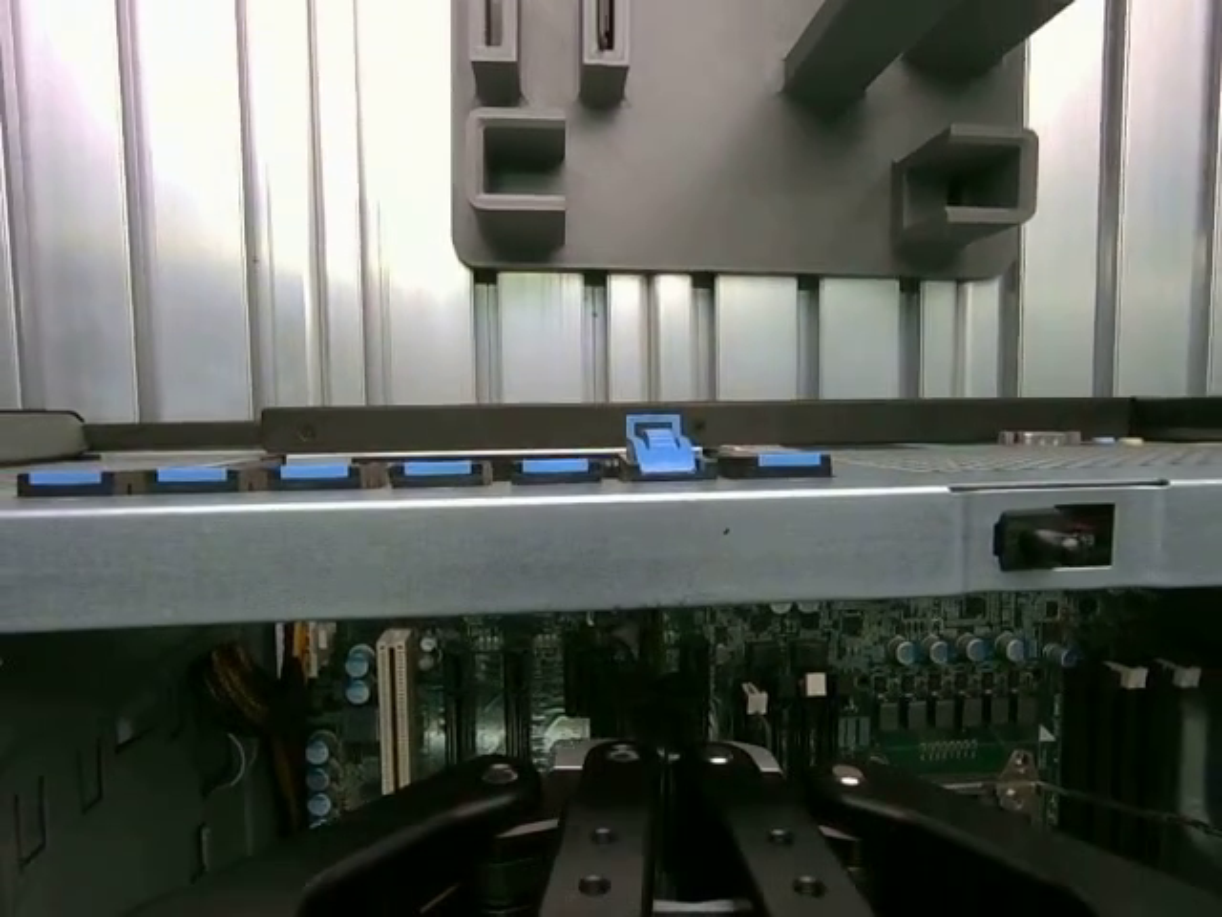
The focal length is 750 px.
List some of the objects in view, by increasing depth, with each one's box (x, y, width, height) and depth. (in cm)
- blue plastic clip: [27, 470, 76, 17]; 12.1 cm
- blue plastic clip: [155, 466, 74, 17]; 12.4 cm
- blue plastic clip: [279, 464, 72, 17]; 12.6 cm
- blue plastic clip: [401, 460, 73, 18]; 12.9 cm
- blue plastic clip: [521, 457, 69, 19]; 13.0 cm
- blue plastic clip: [758, 451, 67, 17]; 13.3 cm
- blue plastic clip: [626, 415, 71, 61]; 14.4 cm
- green circuit board: [298, 592, 802, 231]; 27.5 cm

